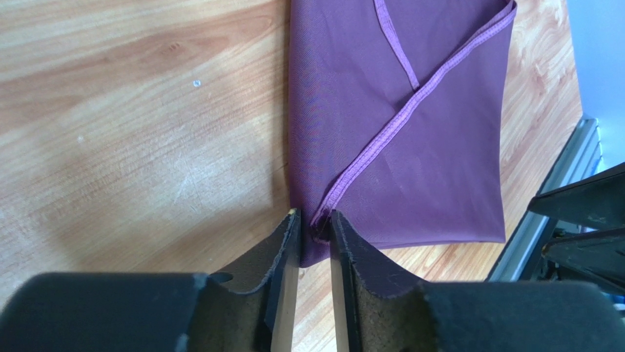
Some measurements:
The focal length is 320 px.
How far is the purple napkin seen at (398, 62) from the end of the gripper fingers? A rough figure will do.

12 centimetres

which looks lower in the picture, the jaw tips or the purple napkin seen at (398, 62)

the jaw tips

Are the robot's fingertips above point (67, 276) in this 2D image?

yes

